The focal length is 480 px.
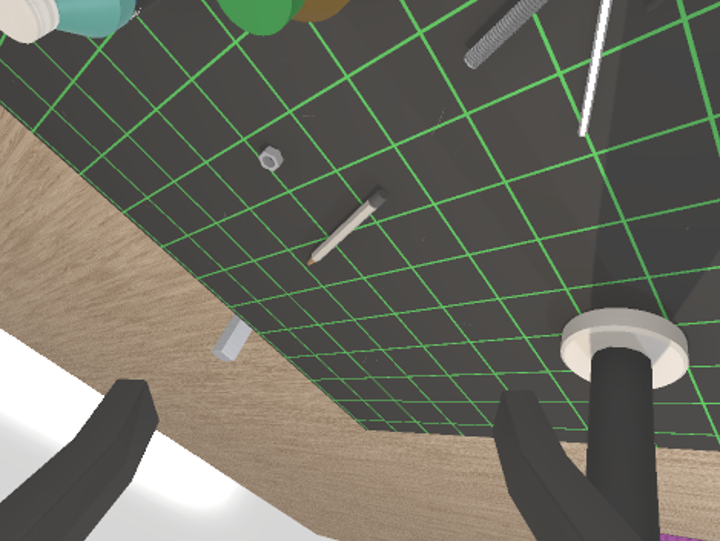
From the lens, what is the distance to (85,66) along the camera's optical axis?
37.6cm

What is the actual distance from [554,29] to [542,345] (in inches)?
11.13

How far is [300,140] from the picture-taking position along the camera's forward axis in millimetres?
358

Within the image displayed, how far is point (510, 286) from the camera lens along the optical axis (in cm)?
39.9

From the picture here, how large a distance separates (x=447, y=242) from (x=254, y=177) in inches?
6.80

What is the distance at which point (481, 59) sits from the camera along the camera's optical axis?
0.846 ft

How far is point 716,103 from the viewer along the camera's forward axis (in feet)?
0.809

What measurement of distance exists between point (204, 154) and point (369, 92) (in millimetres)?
171

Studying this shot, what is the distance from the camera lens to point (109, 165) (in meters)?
0.465

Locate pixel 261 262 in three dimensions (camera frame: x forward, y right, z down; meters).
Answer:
(0.501, -0.104, -0.009)

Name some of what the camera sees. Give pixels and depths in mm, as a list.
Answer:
- pencil (349, 225): 396 mm
- nut (272, 155): 368 mm
- bolt (527, 6): 231 mm

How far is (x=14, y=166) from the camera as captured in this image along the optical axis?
1774 millimetres

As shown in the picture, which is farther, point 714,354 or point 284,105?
point 714,354

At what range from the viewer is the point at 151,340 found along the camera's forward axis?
8.783ft

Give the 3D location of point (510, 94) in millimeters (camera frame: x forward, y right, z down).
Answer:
(278, 87, -102)

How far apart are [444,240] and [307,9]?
237mm
